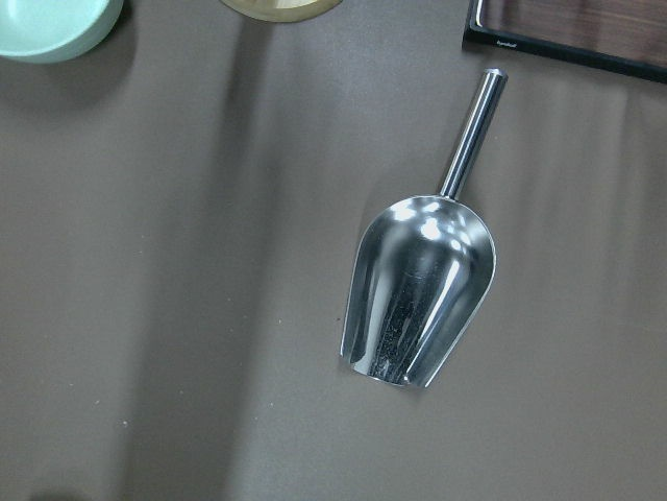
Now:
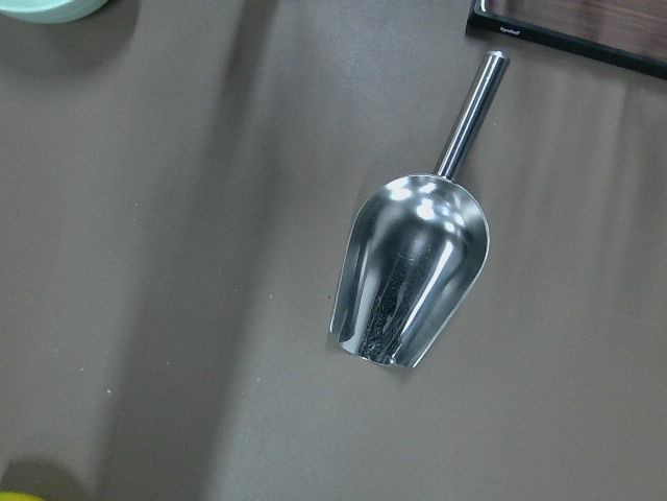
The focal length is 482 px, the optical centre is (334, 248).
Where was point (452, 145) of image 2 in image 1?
[454, 164]
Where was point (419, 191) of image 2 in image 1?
[423, 210]
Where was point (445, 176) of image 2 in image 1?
[448, 196]
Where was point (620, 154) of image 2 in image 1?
[624, 162]
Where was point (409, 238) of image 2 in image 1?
[415, 256]
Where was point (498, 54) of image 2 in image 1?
[496, 72]
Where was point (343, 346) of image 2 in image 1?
[354, 367]
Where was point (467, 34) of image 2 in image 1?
[464, 49]
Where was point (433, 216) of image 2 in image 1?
[438, 234]
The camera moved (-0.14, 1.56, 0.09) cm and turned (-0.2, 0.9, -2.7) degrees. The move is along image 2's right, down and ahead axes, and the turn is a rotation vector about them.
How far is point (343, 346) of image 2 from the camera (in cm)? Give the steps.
Same point in image 1: (354, 367)
Lens distortion: small
Corrected for the turn = (354, 367) rotated by (0.2, -0.9, 2.7) degrees = (341, 366)
Parallax in y = 366 - 346 = 20 px
Pixels from centre = 366 - 248 = 118 px
Depth = (focal length * move down - pixels from centre * move ahead) / parallax = (482 * 1.56 - 118 * 0.09) / 20 = (751.92 - 10.62) / 20 = 741.3 / 20 = 37.1 cm
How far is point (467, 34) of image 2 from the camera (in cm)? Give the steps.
Same point in image 1: (464, 49)
Lens distortion: small
Corrected for the turn = (464, 49) rotated by (0.2, -0.9, 2.7) degrees = (465, 54)
Parallax in y = 54 - 34 = 20 px
Pixels from centre = 54 - 248 = -194 px
Depth = (focal length * move down - pixels from centre * move ahead) / parallax = (482 * 1.56 - (-194) * 0.09) / 20 = (751.92 - (-17.46)) / 20 = 769.38 / 20 = 38.5 cm
